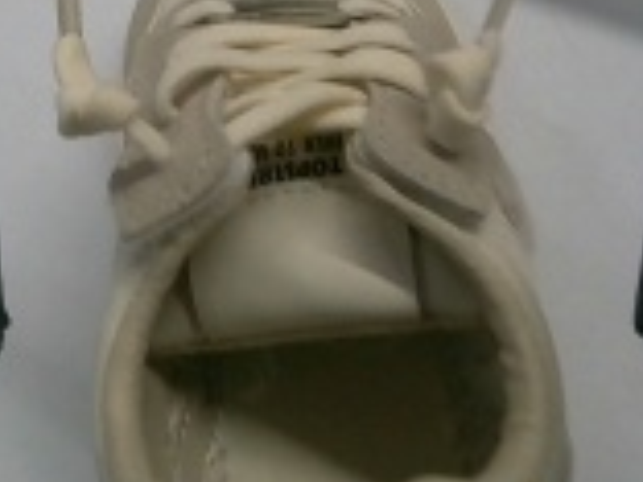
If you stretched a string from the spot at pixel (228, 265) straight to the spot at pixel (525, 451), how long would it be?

The distance separating the spot at pixel (228, 265) and the spot at pixel (525, 451) is roughly 4.7 cm.

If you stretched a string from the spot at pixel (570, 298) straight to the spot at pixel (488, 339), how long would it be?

The distance separating the spot at pixel (570, 298) and the spot at pixel (488, 339) is roughly 6.6 cm.

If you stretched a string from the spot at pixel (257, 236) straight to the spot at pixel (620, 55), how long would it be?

The distance separating the spot at pixel (257, 236) and the spot at pixel (620, 55) is roughly 12.2 cm.

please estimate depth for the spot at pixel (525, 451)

The distance from the camera to the spot at pixel (525, 451) is 10.9 cm.

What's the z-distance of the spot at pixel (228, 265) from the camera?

Along the camera's viewing axis, the spot at pixel (228, 265) is 12.9 cm out.

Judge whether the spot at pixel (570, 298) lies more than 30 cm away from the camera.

No

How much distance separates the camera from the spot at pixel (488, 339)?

The distance from the camera to the spot at pixel (488, 339) comes out to 12.1 cm.

